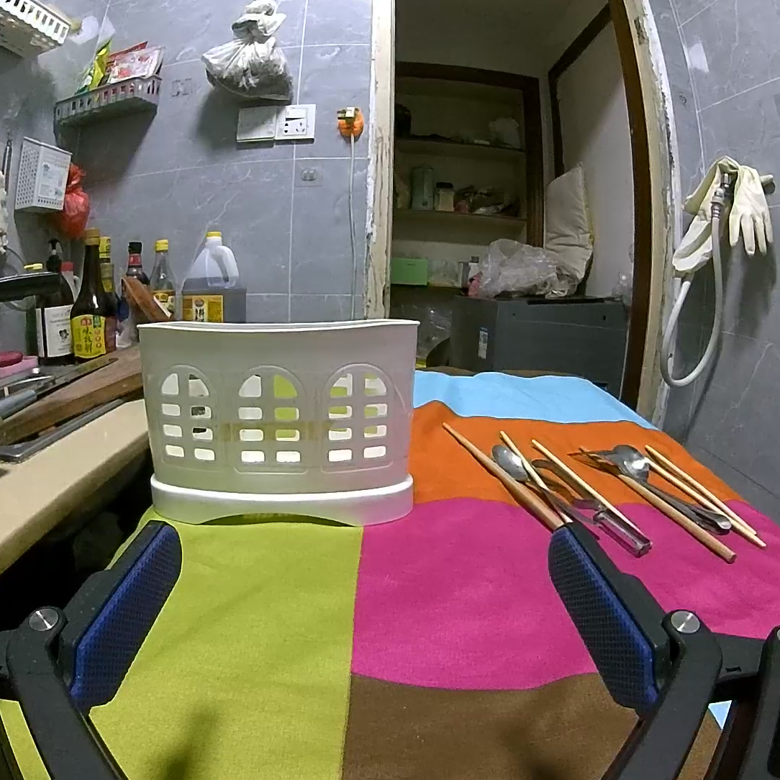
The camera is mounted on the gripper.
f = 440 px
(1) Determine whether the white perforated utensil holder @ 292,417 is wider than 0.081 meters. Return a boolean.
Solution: true
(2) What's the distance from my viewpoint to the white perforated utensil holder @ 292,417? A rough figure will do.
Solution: 10 inches
